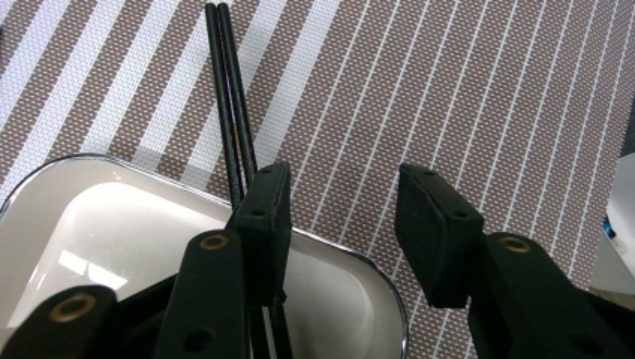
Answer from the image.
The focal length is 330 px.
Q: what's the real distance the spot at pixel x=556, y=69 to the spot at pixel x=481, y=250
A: The spot at pixel x=481, y=250 lies at a distance from the spot at pixel x=556, y=69 of about 12.6 cm.
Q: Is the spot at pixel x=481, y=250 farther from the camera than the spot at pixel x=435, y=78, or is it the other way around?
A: Of the pair the spot at pixel x=481, y=250 and the spot at pixel x=435, y=78, the one farther out is the spot at pixel x=435, y=78.
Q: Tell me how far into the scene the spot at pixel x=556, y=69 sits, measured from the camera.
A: The camera sees the spot at pixel x=556, y=69 at a depth of 14.9 cm.
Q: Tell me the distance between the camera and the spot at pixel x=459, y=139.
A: The range from the camera to the spot at pixel x=459, y=139 is 14.3 cm.
